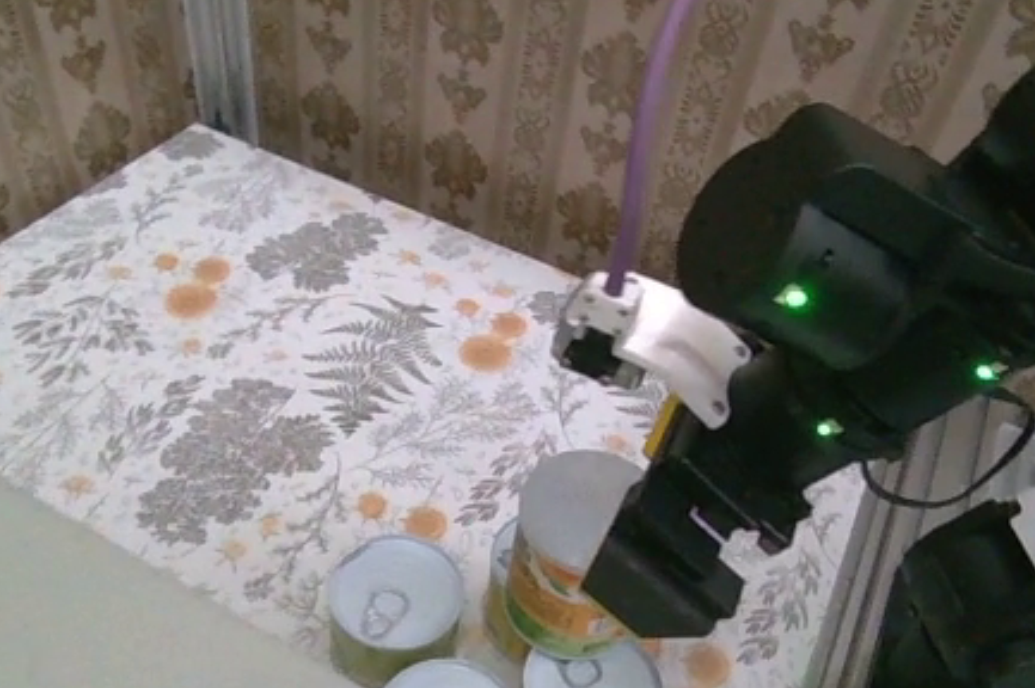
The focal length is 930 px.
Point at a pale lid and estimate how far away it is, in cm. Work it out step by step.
Location: (397, 591)
Opposite edges: (353, 636), (439, 550)
Span in the image = √((439 - 353)² + (636 - 550)²) = 122 px
Physical span ≈ 7.0 cm
Depth = focal length × physical span / span in the image = 930 × 7.0 / 122 = 53.4 cm
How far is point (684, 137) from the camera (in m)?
0.75
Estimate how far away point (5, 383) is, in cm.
65.9
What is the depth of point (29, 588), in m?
0.17
